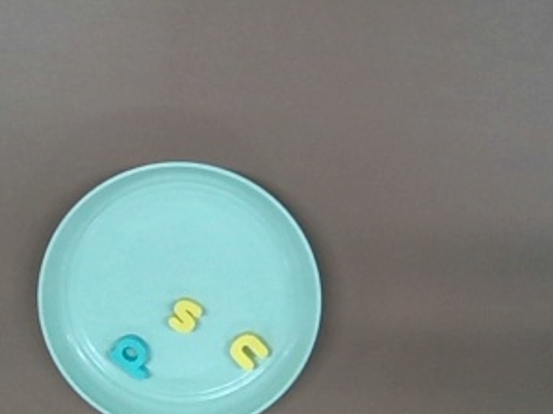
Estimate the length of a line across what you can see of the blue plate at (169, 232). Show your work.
Physical span ≈ 19.8 cm
Edge pixels: (38, 299), (320, 299)
Span in the image = 320 − 38 = 282 px
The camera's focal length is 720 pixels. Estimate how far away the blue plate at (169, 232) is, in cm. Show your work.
Distance = focal length × physical span / span in the image = 720 × 19.8 / 282 = 50.6 cm
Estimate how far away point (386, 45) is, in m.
0.498
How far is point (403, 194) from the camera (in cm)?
51.4
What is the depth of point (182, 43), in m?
0.501
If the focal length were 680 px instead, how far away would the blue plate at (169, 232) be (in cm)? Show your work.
Distance = focal length × physical span / span in the image = 680 × 19.8 / 282 = 47.7 cm
